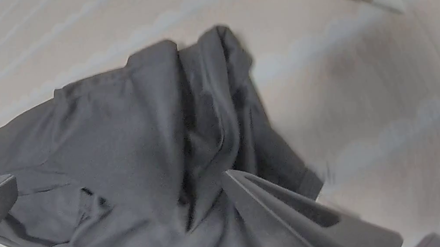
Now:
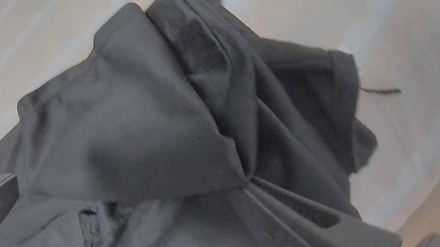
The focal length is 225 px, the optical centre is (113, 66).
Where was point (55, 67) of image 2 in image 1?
[95, 62]
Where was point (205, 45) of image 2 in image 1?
[213, 114]
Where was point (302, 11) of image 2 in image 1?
[320, 109]
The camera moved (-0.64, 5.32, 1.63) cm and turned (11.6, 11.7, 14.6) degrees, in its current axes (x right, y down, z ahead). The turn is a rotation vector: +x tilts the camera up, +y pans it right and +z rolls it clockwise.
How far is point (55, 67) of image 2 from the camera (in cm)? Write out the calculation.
Same point in image 1: (95, 62)
Lens distortion: small
Corrected for the turn = (95, 62) rotated by (-11.6, -11.7, -14.6) degrees = (52, 120)
Disparity in y = 120 - 67 = 53 px
Pixels from centre = 120 - 66 = 54 px
Depth = (focal length × move down - pixels from centre × move ahead) / disparity = (225 × 5.32 - 54 × 1.63) / 53 = (1197 - 88.02) / 53 = 1108.98 / 53 = 20.9 cm
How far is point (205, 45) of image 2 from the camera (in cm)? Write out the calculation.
Same point in image 1: (213, 114)
Lens distortion: too large to triangulate
Depth by eye ≈ 11.5 cm
